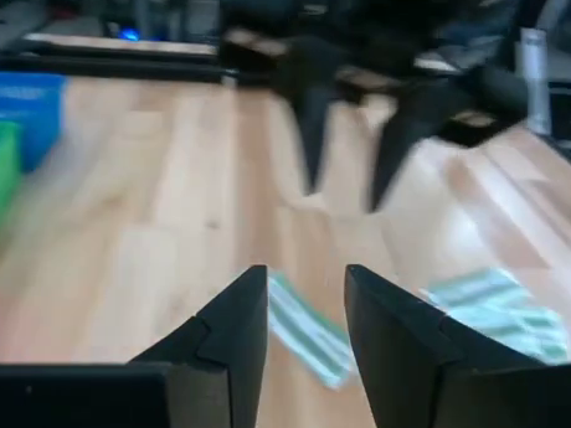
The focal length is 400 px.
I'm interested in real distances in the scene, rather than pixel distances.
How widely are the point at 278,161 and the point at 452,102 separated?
8.79 inches

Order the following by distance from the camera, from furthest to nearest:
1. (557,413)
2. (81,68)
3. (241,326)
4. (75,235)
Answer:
(81,68), (75,235), (241,326), (557,413)

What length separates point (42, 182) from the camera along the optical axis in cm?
35.2

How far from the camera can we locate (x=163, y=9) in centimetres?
226.9

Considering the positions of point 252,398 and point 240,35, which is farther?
point 240,35

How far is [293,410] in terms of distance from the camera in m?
0.218

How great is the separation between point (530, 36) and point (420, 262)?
1.439ft

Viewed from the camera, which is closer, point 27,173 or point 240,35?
point 240,35

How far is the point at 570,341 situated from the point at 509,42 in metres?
0.468

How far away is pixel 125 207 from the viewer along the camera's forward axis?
0.338 m

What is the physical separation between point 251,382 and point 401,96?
0.683ft

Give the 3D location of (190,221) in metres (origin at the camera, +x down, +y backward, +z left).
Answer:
(0.006, -0.334, 0.080)

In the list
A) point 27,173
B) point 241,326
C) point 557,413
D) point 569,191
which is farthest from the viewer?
point 569,191

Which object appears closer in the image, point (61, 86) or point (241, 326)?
point (241, 326)

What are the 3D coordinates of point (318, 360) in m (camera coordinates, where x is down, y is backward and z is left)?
(0.089, -0.243, -0.020)

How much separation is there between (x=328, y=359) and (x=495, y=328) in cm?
11.7

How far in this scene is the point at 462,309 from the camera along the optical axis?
0.280 metres

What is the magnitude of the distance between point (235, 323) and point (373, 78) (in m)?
0.198

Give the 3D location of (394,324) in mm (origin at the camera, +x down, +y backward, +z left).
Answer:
(20, -75, -20)

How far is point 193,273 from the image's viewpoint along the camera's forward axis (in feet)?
0.944

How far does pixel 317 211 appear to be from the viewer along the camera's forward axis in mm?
361

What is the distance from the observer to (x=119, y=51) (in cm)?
59.7

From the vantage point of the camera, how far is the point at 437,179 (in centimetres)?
42.9
